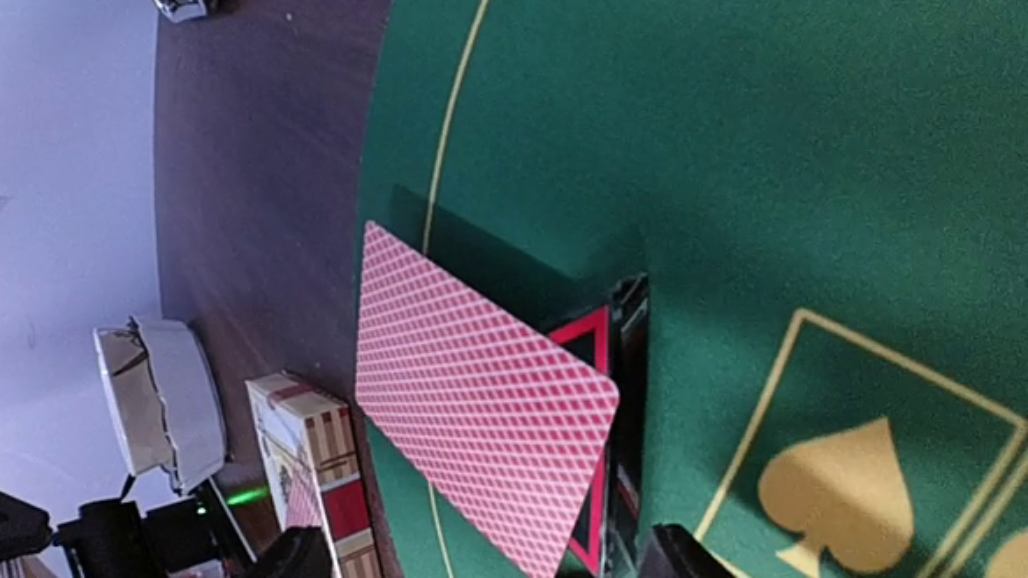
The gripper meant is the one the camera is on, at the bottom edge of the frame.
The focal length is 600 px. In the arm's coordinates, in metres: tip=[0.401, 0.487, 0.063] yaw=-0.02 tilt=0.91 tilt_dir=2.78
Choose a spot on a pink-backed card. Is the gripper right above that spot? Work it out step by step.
Pink-backed card: pixel (498, 415)
Spot straight below the gripper: (597, 500)
Error right in the image ≈ -0.028 m
Error up in the image ≈ 0.010 m
Image right, in the arm's axes = (cos(yaw), sin(yaw)) = (cos(-0.02), sin(-0.02)) = (1.000, -0.020)
Image up, in the arm's axes = (-sin(yaw), cos(yaw)) = (0.020, 1.000)
Move = error right × image right + error up × image up = -0.028 × (1.000, -0.020) + 0.010 × (0.020, 1.000) = (-0.028, 0.011) m
Goal = tip + move = (0.401, 0.487) + (-0.028, 0.011) = (0.373, 0.498) m
Distance to move = √((-0.028)² + 0.011²) = 0.030 m
Lined up (within 0.02 m)? 0.030 ≥ 0.02, so no
